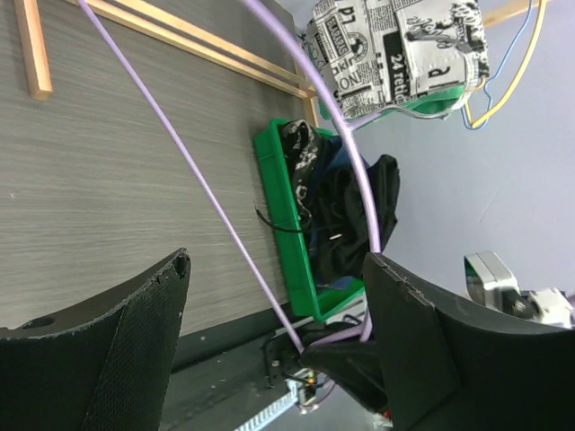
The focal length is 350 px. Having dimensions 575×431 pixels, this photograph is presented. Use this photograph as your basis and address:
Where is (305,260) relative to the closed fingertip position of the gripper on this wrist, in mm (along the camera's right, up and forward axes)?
(33, -56, 458)

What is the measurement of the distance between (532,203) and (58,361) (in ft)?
2.682

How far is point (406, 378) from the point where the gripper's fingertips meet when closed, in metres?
0.067

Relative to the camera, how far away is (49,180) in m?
0.358

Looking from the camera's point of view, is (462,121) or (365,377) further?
(462,121)

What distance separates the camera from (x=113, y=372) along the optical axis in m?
0.080

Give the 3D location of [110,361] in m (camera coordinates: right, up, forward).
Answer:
(-0.040, -0.032, 0.079)

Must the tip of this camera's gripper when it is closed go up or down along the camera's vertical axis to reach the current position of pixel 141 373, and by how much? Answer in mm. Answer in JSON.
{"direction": "down", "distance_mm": 24}

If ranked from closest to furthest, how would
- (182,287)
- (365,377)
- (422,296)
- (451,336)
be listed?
(451,336)
(422,296)
(182,287)
(365,377)

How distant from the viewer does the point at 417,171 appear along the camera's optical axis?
2.669 ft

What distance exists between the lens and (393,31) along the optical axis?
1.741 ft

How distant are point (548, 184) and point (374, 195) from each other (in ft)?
1.162

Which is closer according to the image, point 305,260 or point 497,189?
point 305,260

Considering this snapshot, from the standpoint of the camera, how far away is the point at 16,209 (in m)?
0.329

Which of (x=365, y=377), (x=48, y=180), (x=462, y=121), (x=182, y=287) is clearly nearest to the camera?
(x=182, y=287)

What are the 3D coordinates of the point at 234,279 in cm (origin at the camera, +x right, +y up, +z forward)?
(-8.3, -9.6, 54.7)

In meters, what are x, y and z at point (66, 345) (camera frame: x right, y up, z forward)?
(-0.040, -0.023, 0.062)

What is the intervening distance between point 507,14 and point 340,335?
66.6 cm

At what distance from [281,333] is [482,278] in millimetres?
409

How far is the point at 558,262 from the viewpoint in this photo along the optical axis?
2.183 feet

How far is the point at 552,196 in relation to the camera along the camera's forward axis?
26.40 inches

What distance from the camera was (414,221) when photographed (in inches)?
32.20

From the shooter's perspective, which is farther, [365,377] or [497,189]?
[497,189]

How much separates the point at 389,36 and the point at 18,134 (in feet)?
1.645

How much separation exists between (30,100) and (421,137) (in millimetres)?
731

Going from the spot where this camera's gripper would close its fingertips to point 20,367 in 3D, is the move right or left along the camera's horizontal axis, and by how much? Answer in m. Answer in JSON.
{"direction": "left", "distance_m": 0.036}

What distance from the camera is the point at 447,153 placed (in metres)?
0.777
